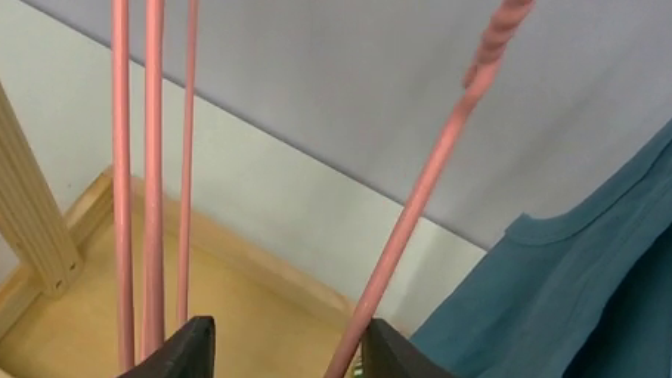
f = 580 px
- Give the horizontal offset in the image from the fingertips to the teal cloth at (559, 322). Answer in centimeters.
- 14.9 cm to the right
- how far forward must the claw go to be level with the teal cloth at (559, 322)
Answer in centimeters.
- about 9.5 cm
